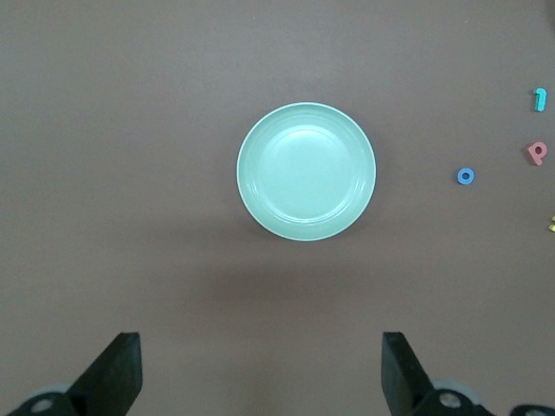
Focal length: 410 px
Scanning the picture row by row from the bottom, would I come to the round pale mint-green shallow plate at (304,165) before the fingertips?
No
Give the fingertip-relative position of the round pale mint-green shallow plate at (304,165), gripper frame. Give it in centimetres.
Right: 3.3 cm, then up: 5.5 cm, then forward: 44.1 cm
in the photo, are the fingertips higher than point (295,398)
Yes
